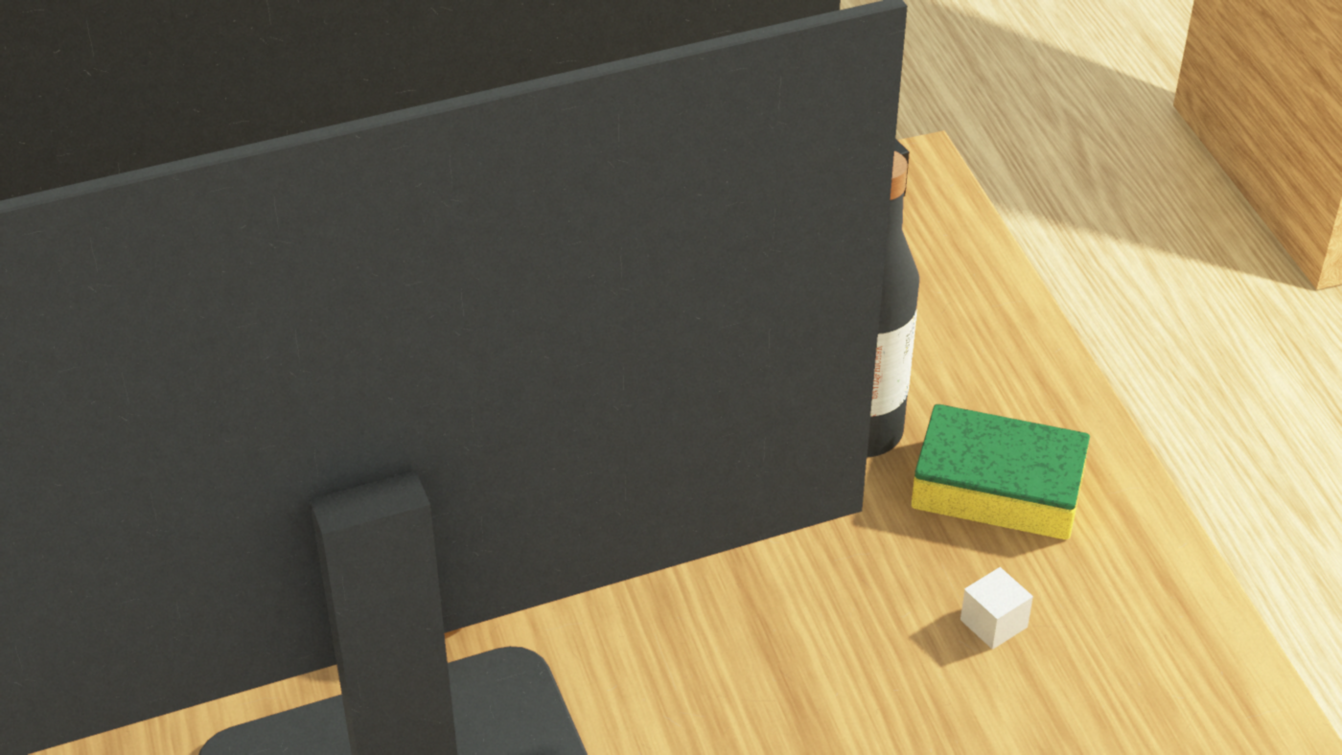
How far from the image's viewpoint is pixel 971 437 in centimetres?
148.5

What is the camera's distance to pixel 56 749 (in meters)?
1.346

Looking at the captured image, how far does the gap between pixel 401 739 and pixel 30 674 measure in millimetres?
208

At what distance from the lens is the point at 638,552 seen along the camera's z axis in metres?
1.237

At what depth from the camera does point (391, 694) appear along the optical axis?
3.929 ft

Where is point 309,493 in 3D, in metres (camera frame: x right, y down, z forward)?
(-0.180, 0.058, 1.112)

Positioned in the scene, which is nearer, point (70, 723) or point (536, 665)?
point (70, 723)

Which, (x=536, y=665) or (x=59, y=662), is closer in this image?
(x=59, y=662)

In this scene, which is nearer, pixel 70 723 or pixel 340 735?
pixel 70 723

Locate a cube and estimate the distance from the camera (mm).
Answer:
[996, 607], 1387 mm

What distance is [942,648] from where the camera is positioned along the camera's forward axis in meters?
1.402

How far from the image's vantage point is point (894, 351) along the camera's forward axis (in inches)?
57.30

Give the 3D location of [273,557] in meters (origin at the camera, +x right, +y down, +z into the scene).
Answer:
(-0.201, 0.091, 1.133)

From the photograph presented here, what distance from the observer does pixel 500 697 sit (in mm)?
1361

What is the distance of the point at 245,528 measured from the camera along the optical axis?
3.647 ft

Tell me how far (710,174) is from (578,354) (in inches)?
4.62

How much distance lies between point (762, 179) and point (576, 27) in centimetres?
86.9

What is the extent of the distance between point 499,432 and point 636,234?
13.2 centimetres
